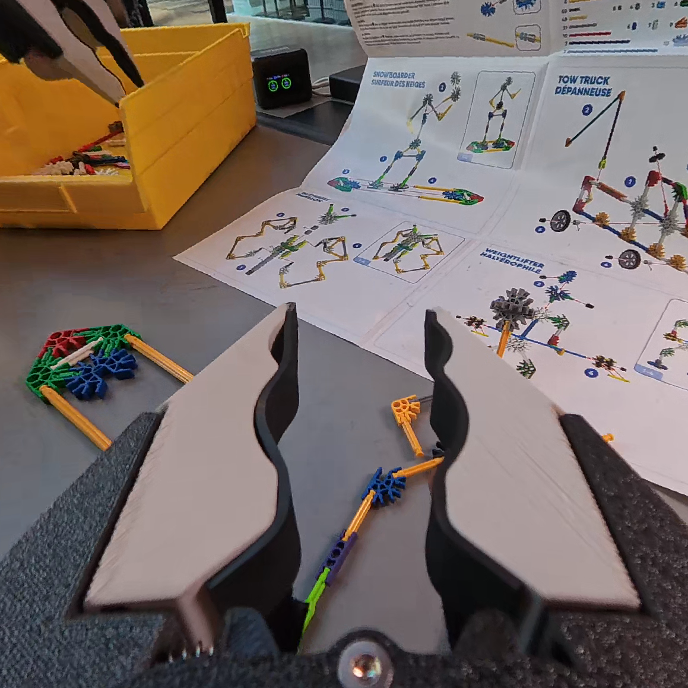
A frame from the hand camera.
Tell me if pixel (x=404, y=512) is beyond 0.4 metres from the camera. No.
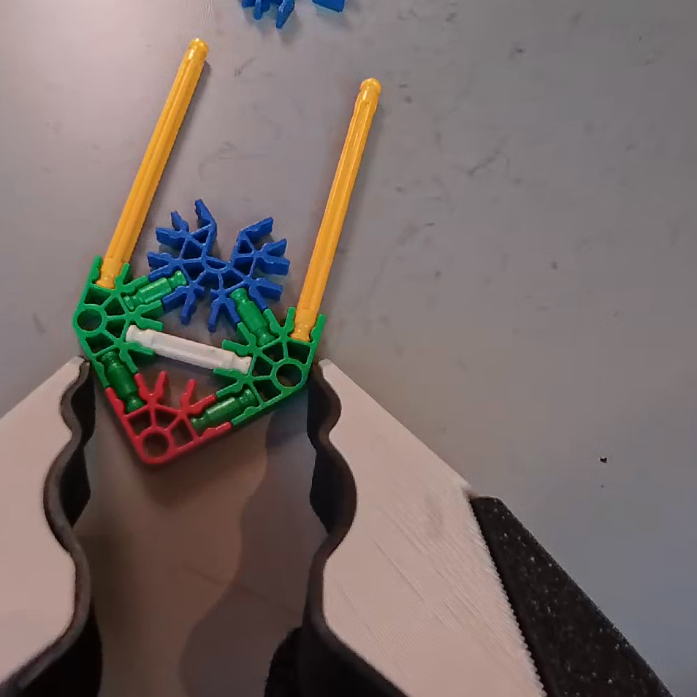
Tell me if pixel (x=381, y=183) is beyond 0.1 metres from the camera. Yes.
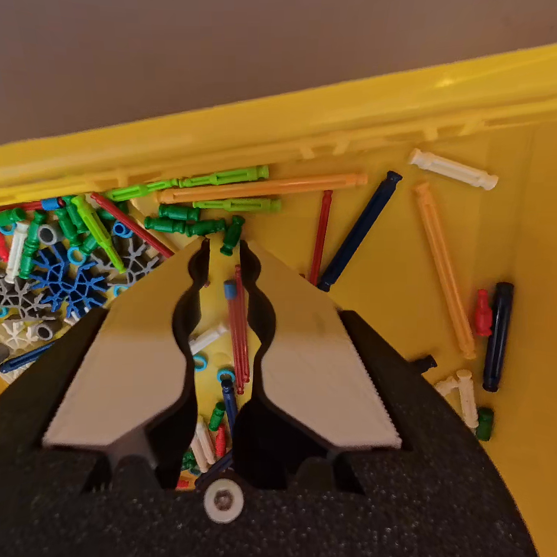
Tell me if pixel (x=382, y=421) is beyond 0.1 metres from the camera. No.
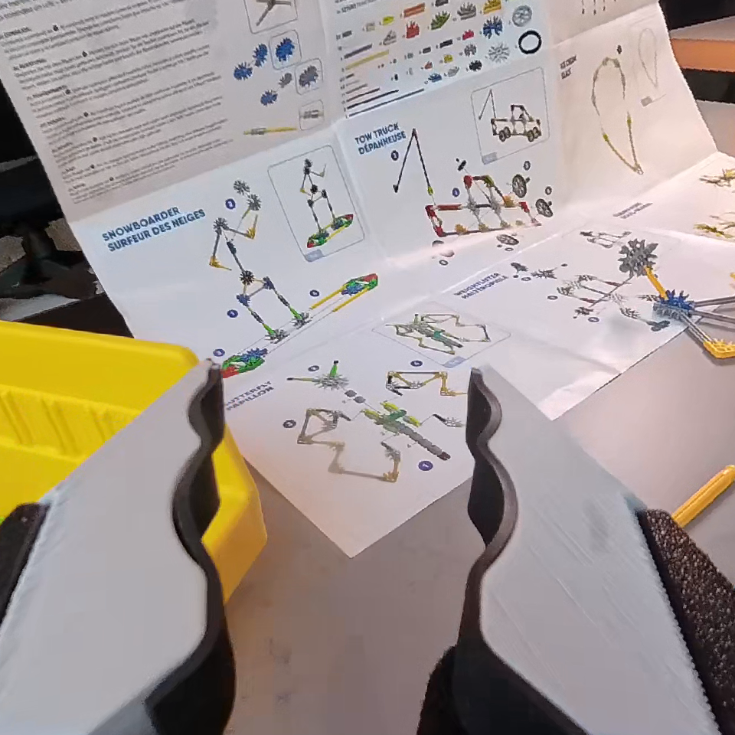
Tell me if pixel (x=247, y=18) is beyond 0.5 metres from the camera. No.
